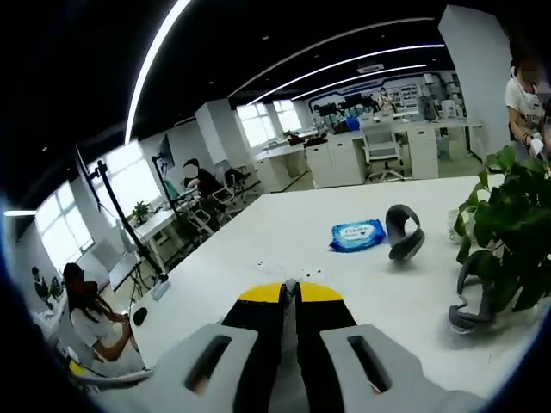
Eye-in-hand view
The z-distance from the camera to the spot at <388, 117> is 239.1 centimetres.
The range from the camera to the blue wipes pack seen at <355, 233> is 54.5 centimetres.
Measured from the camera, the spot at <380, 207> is 65.4 centimetres away.
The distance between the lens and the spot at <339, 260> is 50.4 centimetres.
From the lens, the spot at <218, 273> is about 64.0 centimetres away.
